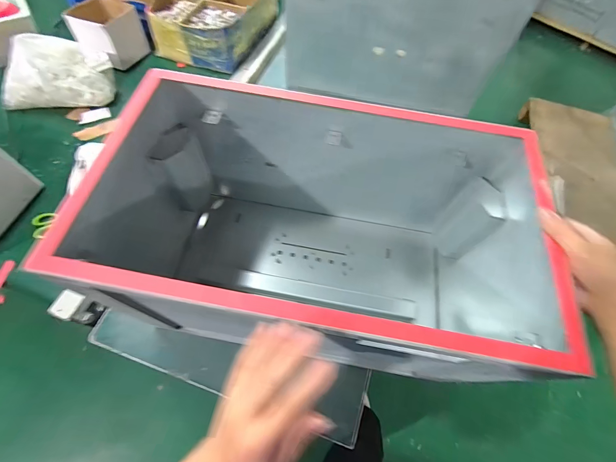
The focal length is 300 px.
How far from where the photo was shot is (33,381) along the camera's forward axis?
1223mm

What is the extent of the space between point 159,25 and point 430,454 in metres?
1.711

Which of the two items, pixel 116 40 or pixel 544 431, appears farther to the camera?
pixel 544 431

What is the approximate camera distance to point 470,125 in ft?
1.416

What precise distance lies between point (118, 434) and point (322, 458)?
104.0cm

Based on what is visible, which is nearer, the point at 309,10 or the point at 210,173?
the point at 210,173

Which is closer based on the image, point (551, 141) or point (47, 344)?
point (47, 344)

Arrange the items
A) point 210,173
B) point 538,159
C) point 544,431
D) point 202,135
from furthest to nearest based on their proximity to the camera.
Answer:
point 544,431 > point 210,173 > point 202,135 > point 538,159

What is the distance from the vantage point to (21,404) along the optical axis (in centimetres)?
120.4

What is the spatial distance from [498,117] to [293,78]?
1.653 m

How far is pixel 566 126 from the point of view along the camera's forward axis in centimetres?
157.6

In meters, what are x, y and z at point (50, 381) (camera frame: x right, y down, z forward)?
(-1.054, 0.613, 1.223)

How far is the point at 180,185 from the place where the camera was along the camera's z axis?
0.498 meters

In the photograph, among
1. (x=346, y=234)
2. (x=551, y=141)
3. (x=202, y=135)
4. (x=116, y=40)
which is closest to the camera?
(x=202, y=135)

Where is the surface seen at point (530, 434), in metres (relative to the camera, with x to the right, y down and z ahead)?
(0.816, 0.747, 1.100)

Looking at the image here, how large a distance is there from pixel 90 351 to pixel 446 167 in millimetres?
1428

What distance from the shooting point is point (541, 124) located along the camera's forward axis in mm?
1726

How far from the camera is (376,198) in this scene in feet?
1.857

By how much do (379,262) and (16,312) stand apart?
148.2 cm

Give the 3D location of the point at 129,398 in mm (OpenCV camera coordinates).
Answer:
(-742, 693, 1241)

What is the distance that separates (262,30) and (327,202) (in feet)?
2.338

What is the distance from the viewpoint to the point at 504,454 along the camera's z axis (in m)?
1.108

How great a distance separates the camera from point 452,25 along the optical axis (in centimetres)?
70.3
